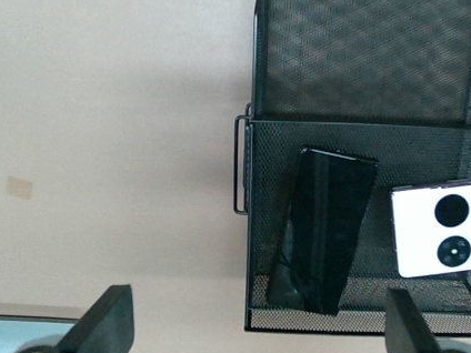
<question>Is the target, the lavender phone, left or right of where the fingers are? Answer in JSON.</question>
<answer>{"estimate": "right"}</answer>
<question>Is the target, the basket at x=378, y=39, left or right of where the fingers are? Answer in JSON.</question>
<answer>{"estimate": "right"}</answer>
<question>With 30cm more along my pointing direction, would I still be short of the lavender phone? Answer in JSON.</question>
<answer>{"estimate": false}</answer>
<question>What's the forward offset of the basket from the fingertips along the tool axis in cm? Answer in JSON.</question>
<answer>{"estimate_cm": 33.8}</answer>
